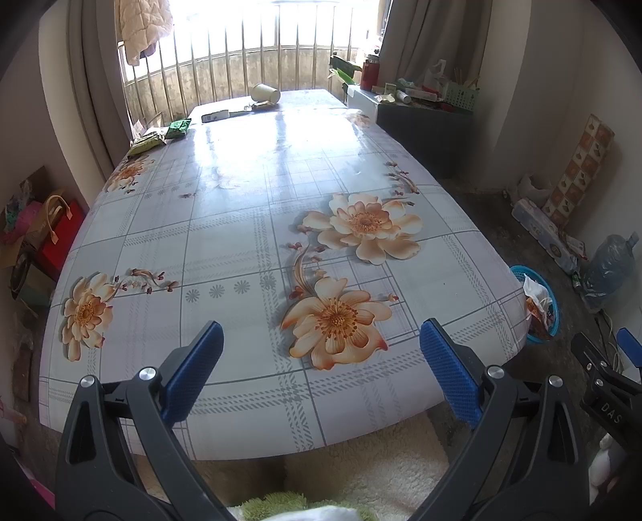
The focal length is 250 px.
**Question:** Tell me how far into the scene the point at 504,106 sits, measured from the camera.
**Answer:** The point at 504,106 sits about 79.9 cm away.

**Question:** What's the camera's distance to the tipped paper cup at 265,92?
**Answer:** Estimated at 67.4 cm.

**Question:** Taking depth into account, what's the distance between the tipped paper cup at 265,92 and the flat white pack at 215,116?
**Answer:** I'd say 23.6 cm.

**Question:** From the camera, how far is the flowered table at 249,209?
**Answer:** Depth: 28.4 cm.

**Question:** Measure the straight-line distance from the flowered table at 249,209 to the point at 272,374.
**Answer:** I get 19.3 cm.

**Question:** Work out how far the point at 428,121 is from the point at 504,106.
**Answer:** roughly 46.3 cm

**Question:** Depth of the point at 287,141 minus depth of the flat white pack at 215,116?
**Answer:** Looks like -13.4 cm.

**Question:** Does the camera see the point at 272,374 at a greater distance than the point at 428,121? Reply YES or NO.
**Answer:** NO

